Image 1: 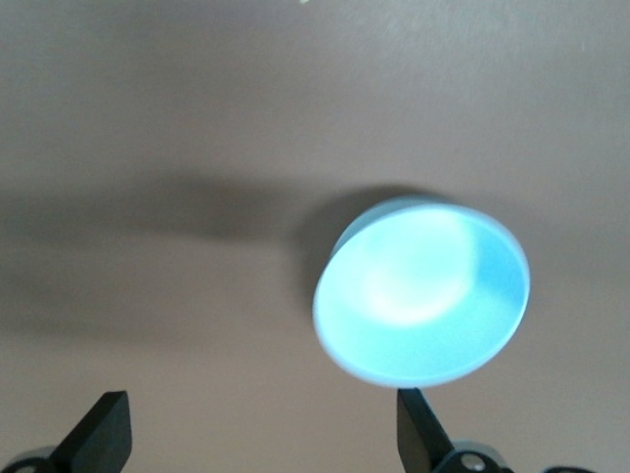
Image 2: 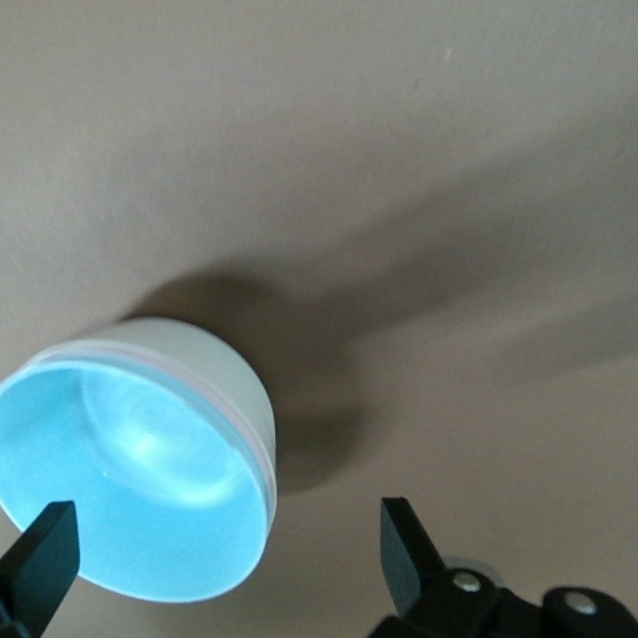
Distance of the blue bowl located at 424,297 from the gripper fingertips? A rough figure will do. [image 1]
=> About 0.16 m.
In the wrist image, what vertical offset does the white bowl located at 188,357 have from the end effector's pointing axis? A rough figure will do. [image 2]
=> Shift 0.04 m up to line up.
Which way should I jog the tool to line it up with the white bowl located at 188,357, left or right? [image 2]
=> Left, as far as I can tell.
